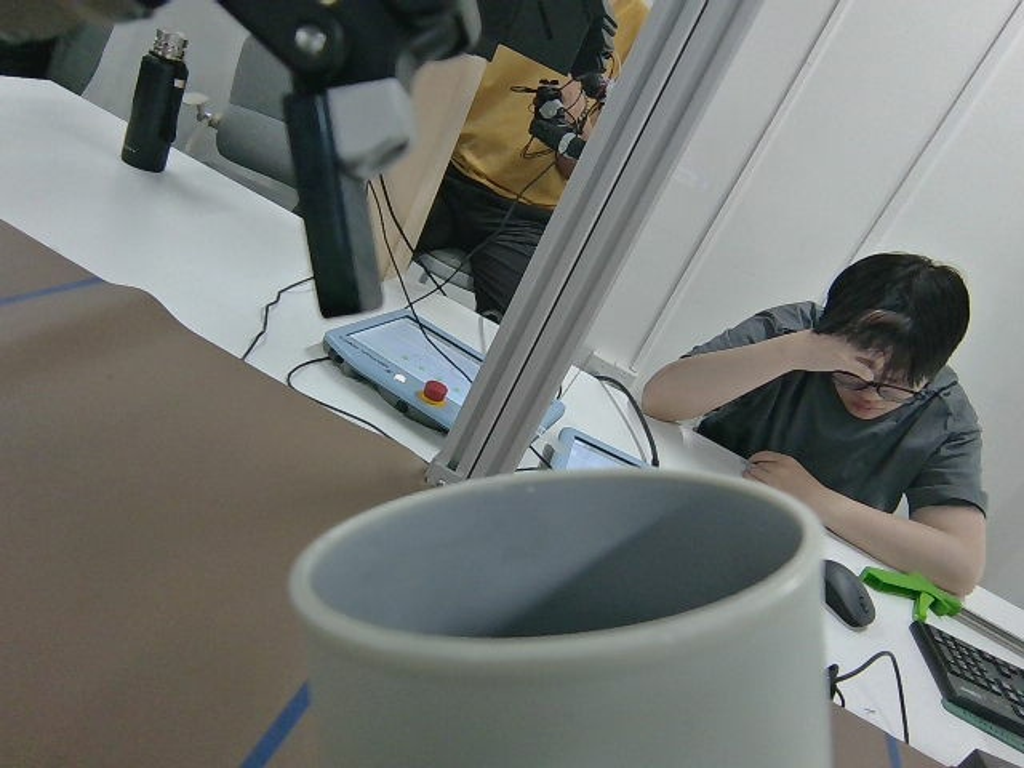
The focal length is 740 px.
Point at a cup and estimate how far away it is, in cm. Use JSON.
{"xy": [610, 616], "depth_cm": 15.3}
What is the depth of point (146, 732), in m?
0.355
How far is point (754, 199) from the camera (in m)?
2.303
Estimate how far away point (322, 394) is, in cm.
88.9
